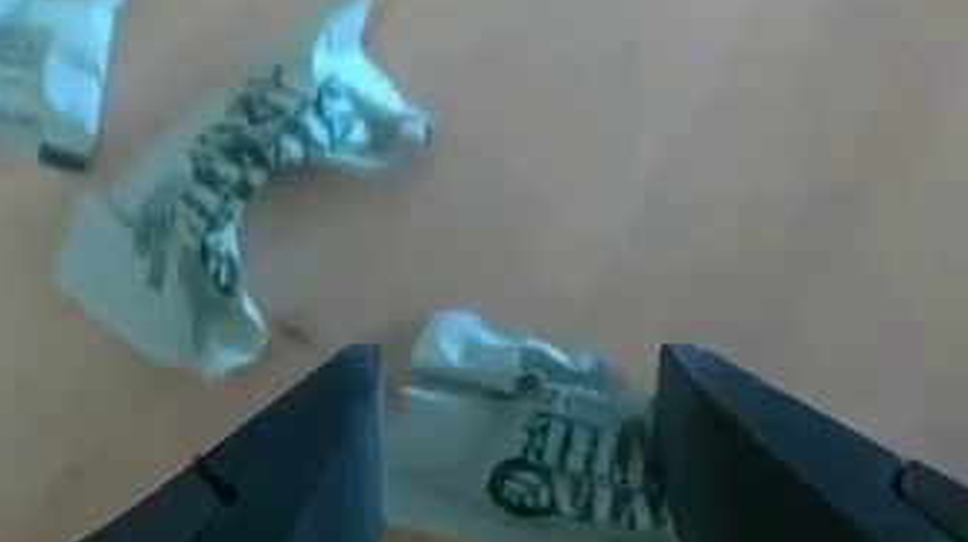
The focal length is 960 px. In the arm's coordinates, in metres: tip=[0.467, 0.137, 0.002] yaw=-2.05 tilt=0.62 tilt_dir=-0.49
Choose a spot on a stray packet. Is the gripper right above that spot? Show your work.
Stray packet: at (520, 456)
Going straight down, the gripper lands at: (544, 398)
Error right in the picture ≈ -0.003 m
Error up in the picture ≈ -0.007 m
Picture right, in the arm's axes = (cos(yaw), sin(yaw)) = (cos(-2.05), sin(-2.05)) = (-0.461, -0.887)
Picture up, in the arm's axes = (-sin(yaw), cos(yaw)) = (0.887, -0.461)
Move = error right * picture right + error up * picture up = -0.003 * (-0.461, -0.887) + (-0.007) * (0.887, -0.461) = (-0.005, 0.006) m
Target = tip + move = (0.467, 0.137) + (-0.005, 0.006) = (0.462, 0.143) m
Distance to move = sqrt((-0.005)^2 + 0.006^2) = 0.008 m
Lined up (within 0.02 m)? 0.008 < 0.02, so yes
